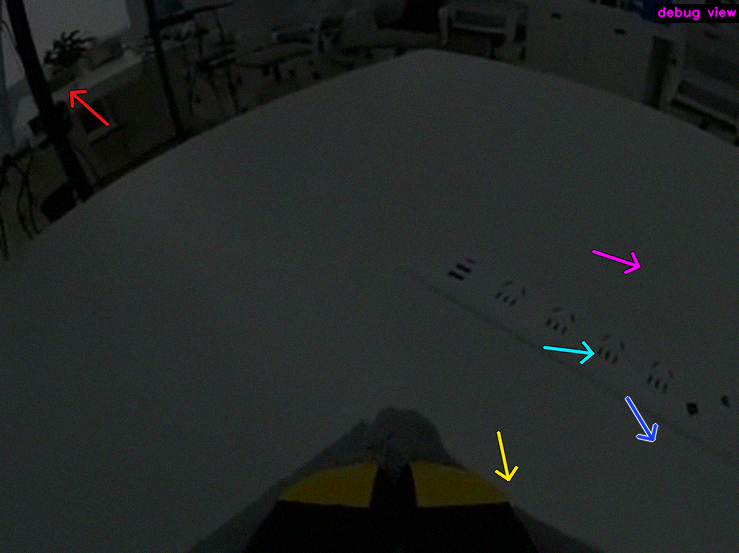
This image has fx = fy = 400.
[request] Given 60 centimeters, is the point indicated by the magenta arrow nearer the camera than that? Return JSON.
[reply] {"answer": true}
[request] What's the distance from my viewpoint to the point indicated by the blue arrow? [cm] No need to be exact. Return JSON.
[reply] {"answer_cm": 19}
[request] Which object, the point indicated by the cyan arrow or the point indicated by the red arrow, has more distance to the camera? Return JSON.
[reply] {"answer": "point indicated by the red arrow"}
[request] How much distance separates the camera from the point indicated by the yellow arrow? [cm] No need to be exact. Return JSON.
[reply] {"answer_cm": 19}
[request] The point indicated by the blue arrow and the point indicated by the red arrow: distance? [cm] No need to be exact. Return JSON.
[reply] {"answer_cm": 232}
